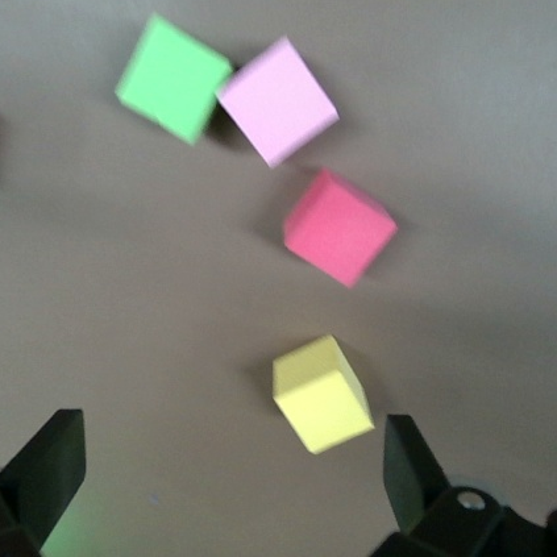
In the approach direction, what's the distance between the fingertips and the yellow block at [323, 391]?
25 cm
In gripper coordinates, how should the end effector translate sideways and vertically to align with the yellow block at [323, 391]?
Right 6 cm and down 8 cm
